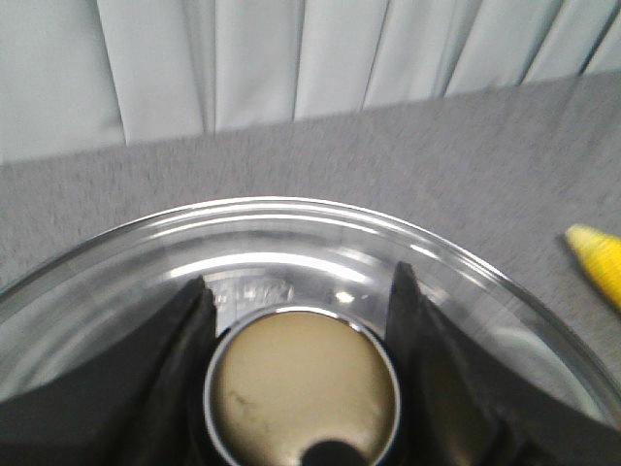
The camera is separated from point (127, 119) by 18.7 inches.
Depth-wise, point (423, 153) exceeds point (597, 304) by 5.1 inches.
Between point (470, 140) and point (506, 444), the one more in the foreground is point (506, 444).
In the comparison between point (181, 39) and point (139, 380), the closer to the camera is point (139, 380).
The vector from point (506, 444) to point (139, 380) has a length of 2.2 inches.
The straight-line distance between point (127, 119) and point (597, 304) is 18.4 inches.
